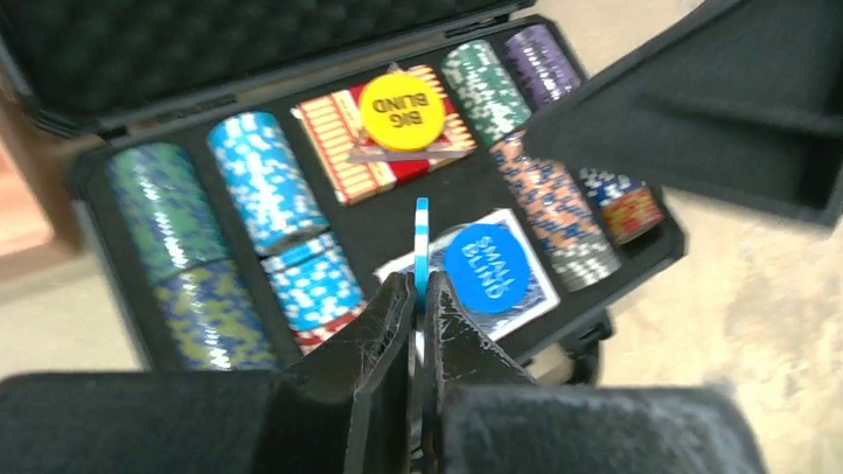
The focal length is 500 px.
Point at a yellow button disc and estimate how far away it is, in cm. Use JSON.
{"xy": [402, 106], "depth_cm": 29.2}
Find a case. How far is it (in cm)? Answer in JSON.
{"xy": [151, 12], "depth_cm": 27.2}
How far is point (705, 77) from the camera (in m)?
0.131
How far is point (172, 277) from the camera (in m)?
0.237
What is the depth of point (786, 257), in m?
0.446
